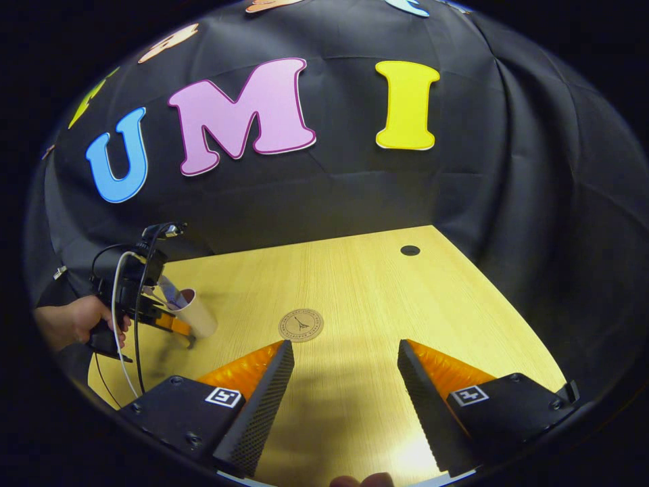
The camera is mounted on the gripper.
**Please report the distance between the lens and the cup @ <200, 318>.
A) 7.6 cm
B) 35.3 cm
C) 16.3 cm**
B)

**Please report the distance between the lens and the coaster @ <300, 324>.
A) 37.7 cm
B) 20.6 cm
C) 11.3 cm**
A)

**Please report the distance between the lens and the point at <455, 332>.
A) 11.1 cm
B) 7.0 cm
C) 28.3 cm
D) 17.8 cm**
C)

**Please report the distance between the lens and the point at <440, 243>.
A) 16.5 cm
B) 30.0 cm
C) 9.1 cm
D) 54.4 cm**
D)

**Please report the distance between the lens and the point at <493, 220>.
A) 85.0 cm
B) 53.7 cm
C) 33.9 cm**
B)

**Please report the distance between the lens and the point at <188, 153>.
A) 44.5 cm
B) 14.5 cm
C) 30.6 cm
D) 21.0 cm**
A)

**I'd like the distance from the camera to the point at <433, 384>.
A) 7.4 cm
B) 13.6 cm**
A)

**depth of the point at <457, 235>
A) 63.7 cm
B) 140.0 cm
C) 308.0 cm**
A)

